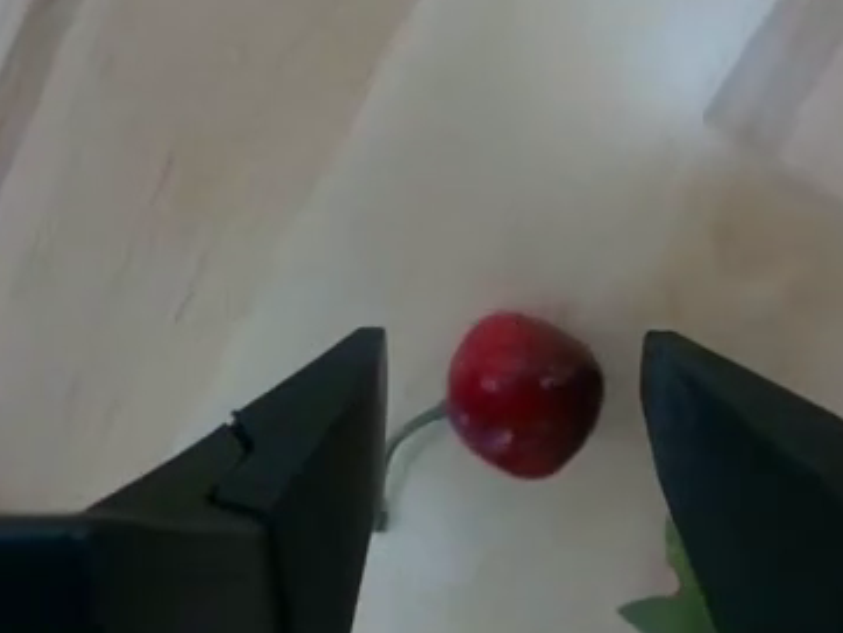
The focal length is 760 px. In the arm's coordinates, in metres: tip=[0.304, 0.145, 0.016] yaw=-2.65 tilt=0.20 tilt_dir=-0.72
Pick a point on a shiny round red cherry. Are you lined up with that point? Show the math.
Shiny round red cherry: pixel (521, 393)
Going straight down, the gripper lands at: (517, 360)
Gap right in the image ≈ 0.000 m
Gap up in the image ≈ -0.004 m
Image right, in the arm's axes = (cos(yaw), sin(yaw)) = (cos(-2.65), sin(-2.65)) = (-0.882, -0.472)
Image up, in the arm's axes = (-sin(yaw), cos(yaw)) = (0.472, -0.882)
Move = gap right · image right + gap up · image up = 0.000 · (-0.882, -0.472) + (-0.004) · (0.472, -0.882) = (-0.002, 0.004) m
Target = tip + move = (0.304, 0.145) + (-0.002, 0.004) = (0.302, 0.149) m
Length of the move = √((-0.002)² + 0.004²) = 0.004 m
Lined up (within 0.02 m)? 0.004 < 0.02, so yes
